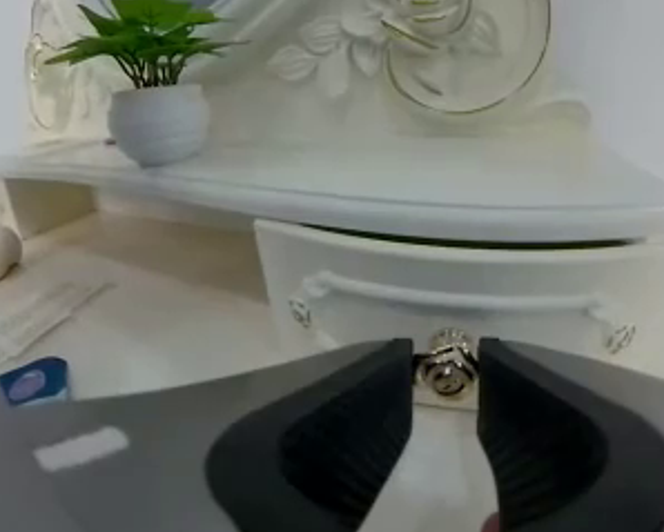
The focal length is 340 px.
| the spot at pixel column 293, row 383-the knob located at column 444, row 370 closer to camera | The spot at pixel column 293, row 383. |
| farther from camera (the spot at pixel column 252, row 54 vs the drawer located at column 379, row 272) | The spot at pixel column 252, row 54. |
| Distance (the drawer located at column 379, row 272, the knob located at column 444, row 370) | 0.043 metres. |
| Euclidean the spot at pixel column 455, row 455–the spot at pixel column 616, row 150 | 0.223 metres. |
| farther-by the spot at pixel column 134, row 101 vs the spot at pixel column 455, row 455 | 0.035 metres. |
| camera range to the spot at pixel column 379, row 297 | 0.129 metres. |
